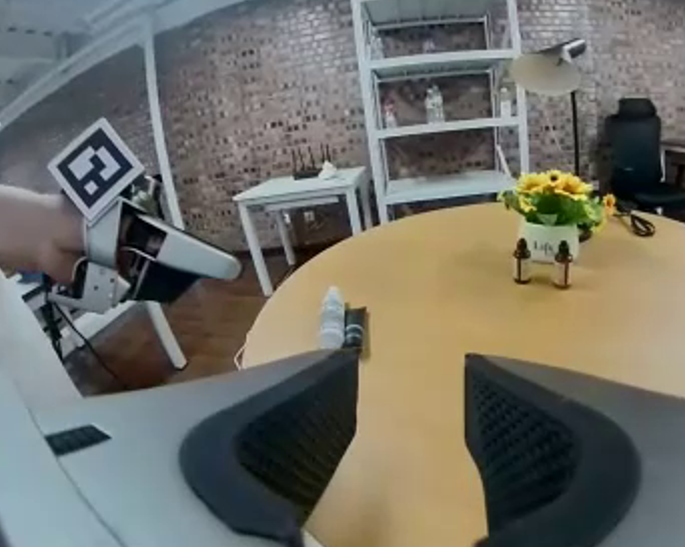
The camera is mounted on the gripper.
Which has the larger depth value, point (273,5) or point (365,29)?
point (273,5)
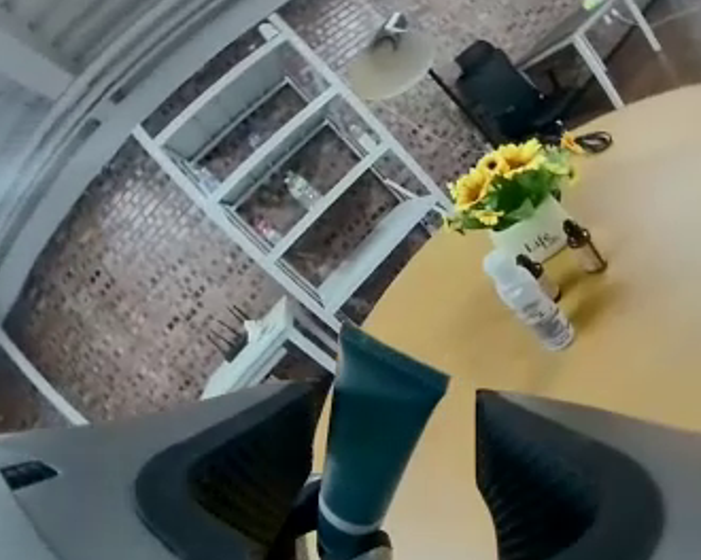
Which has the larger depth value, point (292,365) or point (553,130)?
point (292,365)
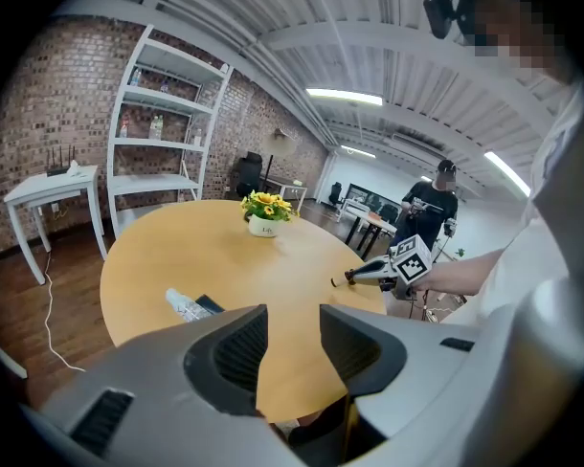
Which has the larger depth value, point (366,112) or point (309,307)?
point (366,112)
